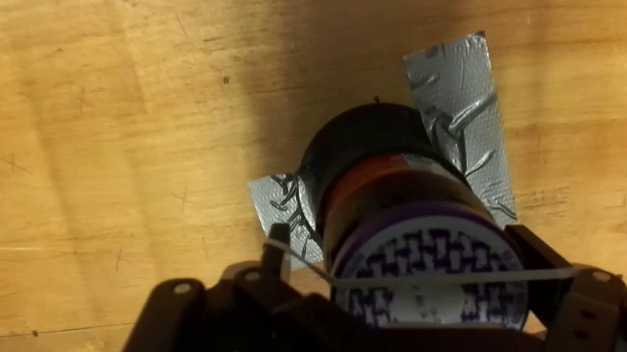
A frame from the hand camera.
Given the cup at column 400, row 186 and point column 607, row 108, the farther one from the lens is point column 607, row 108.
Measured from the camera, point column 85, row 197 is 11 in away.
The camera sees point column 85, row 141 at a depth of 10 in.
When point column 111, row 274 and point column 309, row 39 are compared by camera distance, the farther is point column 111, row 274.
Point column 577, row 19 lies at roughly 9 in from the camera.
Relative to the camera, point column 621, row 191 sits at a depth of 10 in.
